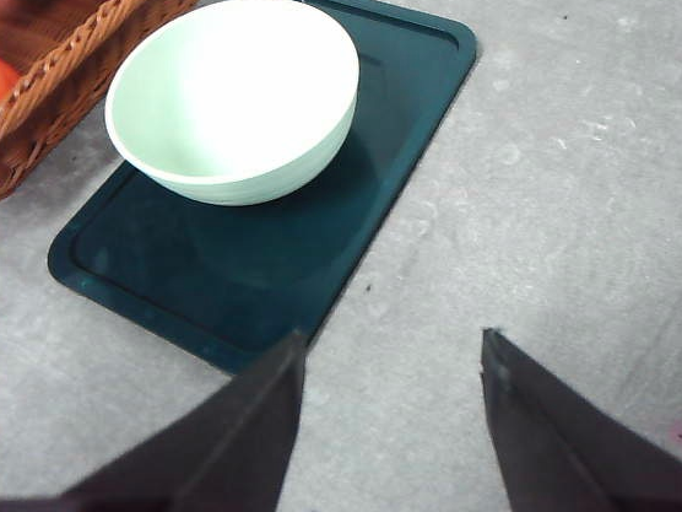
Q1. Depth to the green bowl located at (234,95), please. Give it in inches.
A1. 13.6

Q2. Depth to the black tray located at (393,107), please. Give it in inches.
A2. 13.9

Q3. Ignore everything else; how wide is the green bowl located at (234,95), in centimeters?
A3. 13.2

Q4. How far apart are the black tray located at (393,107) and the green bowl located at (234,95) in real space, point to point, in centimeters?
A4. 9.9

